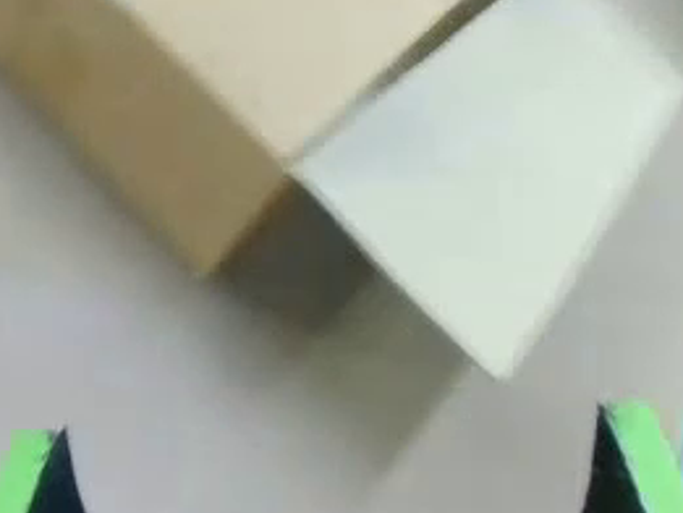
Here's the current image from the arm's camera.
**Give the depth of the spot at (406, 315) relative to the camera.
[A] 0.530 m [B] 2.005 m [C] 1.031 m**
A

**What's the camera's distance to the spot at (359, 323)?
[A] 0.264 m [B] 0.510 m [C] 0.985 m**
B

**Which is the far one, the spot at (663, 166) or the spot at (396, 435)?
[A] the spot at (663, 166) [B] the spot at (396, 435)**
A

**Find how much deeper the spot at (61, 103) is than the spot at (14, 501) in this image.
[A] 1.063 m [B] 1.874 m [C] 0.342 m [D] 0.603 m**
C

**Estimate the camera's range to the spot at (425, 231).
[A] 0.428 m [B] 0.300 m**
A

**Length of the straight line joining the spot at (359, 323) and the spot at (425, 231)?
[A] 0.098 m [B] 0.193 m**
A

